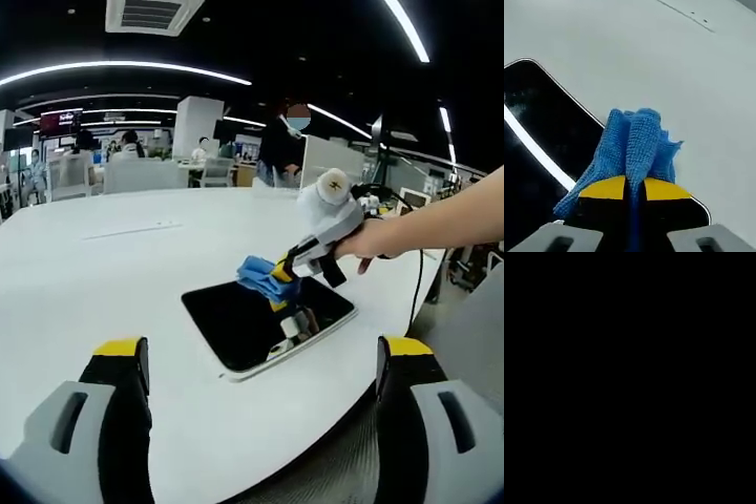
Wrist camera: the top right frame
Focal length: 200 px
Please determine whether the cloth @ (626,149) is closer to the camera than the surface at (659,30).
yep
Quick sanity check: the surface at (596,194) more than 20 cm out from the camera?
nope
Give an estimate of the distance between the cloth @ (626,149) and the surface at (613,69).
About 10.0 cm.
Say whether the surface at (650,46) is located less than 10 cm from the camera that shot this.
nope
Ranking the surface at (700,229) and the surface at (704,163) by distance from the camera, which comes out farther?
The surface at (704,163), it's more distant.
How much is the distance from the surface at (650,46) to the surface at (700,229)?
Straight line: 22.7 cm.
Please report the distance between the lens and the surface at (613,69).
19.7 cm.
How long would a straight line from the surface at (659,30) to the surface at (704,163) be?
Approximately 21.0 cm.
